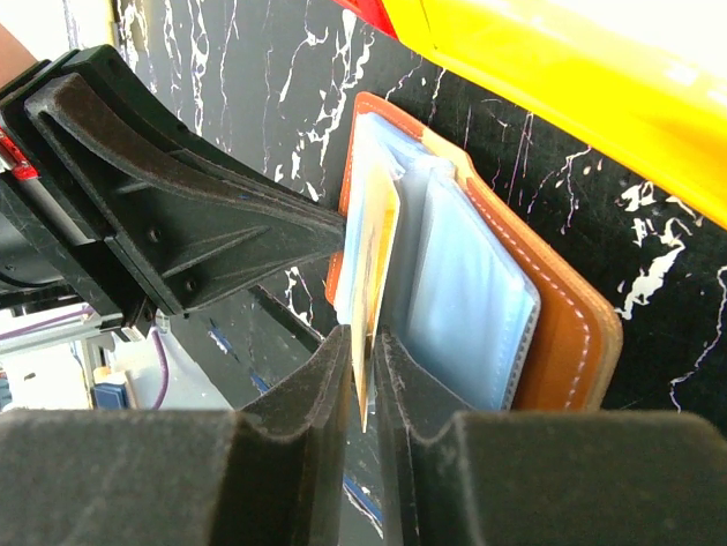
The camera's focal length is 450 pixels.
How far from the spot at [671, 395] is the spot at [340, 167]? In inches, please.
6.1

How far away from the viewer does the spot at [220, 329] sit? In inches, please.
14.6

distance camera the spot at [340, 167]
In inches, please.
8.3

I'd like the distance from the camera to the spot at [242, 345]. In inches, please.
13.6

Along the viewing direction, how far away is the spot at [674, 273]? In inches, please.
4.6

